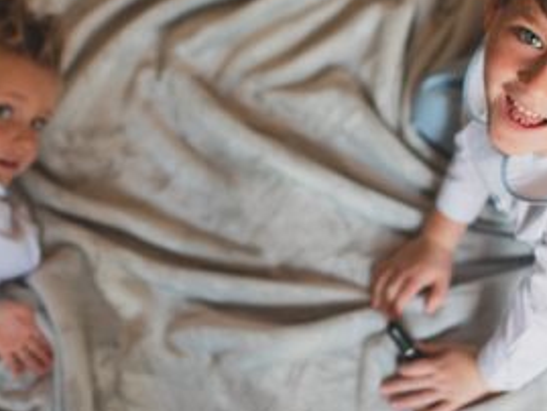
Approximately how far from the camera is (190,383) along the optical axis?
119cm

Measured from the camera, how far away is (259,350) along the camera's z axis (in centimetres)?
118

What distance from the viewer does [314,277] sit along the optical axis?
124 centimetres

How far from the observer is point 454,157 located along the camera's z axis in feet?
3.87

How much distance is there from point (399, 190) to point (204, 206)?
0.78 ft

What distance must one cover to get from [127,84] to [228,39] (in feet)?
0.48

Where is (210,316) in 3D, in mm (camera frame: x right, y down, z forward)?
(-72, 126, 1210)

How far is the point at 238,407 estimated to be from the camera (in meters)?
1.18

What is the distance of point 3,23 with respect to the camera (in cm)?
117

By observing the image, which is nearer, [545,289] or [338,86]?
[545,289]

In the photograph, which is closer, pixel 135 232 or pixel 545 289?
pixel 545 289

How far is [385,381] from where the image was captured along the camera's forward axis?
1170 millimetres

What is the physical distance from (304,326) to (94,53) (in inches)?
17.9

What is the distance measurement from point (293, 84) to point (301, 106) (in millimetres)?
40

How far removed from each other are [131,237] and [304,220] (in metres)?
0.21

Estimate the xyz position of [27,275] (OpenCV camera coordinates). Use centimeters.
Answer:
(-29, 8, 124)

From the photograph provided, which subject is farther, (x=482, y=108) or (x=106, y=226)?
(x=106, y=226)

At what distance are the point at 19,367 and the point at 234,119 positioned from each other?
39 centimetres

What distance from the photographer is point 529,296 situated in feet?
3.40

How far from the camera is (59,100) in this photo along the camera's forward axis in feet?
4.36

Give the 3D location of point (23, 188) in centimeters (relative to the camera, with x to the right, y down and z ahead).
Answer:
(-31, -2, 130)
